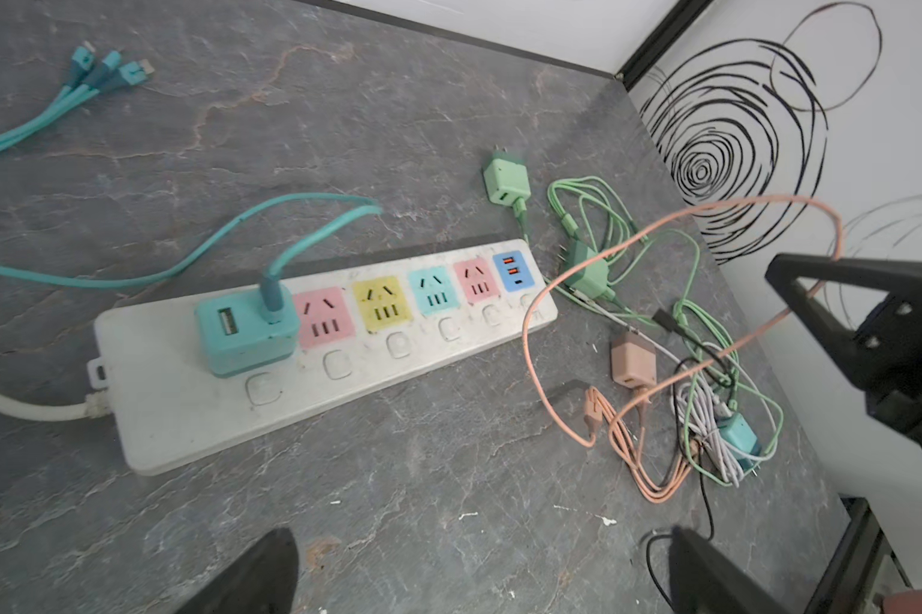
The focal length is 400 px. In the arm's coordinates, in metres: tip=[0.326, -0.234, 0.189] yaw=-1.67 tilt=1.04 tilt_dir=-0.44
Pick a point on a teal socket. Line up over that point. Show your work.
Teal socket: pixel (245, 342)
Going straight down, the gripper lands at: (328, 540)
Offset right in the picture ≈ -0.064 m
Offset up in the picture ≈ 0.076 m
Picture right, in the arm's axes = (cos(yaw), sin(yaw)) = (cos(-1.67), sin(-1.67)) = (-0.099, -0.995)
Picture up, in the arm's axes = (-sin(yaw), cos(yaw)) = (0.995, -0.099)
Move = offset right * picture right + offset up * picture up = -0.064 * (-0.099, -0.995) + 0.076 * (0.995, -0.099) = (0.082, 0.056) m
New position = tip + move = (0.326, -0.234) + (0.082, 0.056) = (0.408, -0.178) m
Distance to move = sqrt(0.082^2 + 0.056^2) = 0.099 m
Already lined up (within 0.02 m)? 0.099 >= 0.02, so no
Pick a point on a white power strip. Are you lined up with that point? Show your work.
White power strip: pixel (393, 319)
Going straight down, the gripper lands at: (328, 540)
Offset right in the picture ≈ 0.016 m
Offset up in the picture ≈ 0.126 m
Picture right, in the arm's axes = (cos(yaw), sin(yaw)) = (cos(-1.67), sin(-1.67)) = (-0.099, -0.995)
Picture up, in the arm's axes = (-sin(yaw), cos(yaw)) = (0.995, -0.099)
Move = offset right * picture right + offset up * picture up = 0.016 * (-0.099, -0.995) + 0.126 * (0.995, -0.099) = (0.124, -0.028) m
New position = tip + move = (0.326, -0.234) + (0.124, -0.028) = (0.450, -0.262) m
Distance to move = sqrt(0.124^2 + (-0.028)^2) = 0.127 m
Lined up (within 0.02 m)? 0.127 >= 0.02, so no
